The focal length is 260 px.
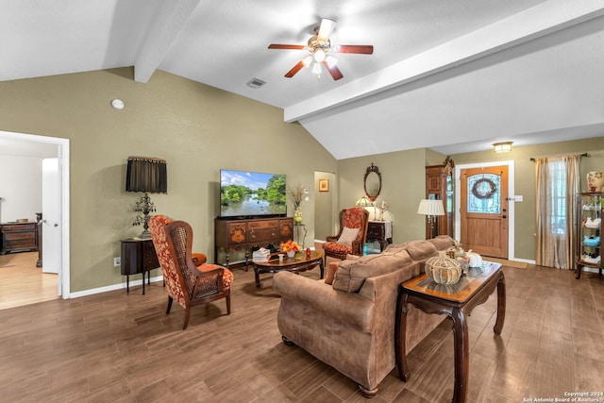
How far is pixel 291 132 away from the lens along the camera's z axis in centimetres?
602

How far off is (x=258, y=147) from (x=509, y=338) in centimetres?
477

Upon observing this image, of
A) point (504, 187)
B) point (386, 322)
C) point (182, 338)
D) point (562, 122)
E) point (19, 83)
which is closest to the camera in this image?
point (386, 322)

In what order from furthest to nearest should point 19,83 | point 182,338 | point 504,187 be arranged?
1. point 504,187
2. point 19,83
3. point 182,338

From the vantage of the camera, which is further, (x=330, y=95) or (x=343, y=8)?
(x=330, y=95)

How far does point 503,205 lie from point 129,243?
278 inches

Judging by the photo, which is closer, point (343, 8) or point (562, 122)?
point (343, 8)

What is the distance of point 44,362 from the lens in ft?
6.88

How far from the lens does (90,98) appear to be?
11.6 ft

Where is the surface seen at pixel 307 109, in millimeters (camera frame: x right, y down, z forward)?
(104, -1841, 5211)

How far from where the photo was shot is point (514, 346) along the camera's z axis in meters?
2.30

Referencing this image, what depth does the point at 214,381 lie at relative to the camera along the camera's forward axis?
1876 mm

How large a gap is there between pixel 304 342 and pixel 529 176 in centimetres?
591

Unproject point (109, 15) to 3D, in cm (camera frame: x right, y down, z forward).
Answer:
(-184, -177, 247)

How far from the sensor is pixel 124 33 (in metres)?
2.88

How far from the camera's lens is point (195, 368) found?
2.02 metres

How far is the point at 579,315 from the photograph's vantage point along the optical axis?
9.45 feet

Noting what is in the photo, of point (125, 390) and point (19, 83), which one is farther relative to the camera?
point (19, 83)

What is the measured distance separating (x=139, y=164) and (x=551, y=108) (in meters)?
6.09

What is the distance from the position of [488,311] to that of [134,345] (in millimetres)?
3708

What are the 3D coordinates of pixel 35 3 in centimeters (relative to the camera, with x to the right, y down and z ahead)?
(-213, -158, 207)

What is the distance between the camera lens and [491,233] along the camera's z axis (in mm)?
5820

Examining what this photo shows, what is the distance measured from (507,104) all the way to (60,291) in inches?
274
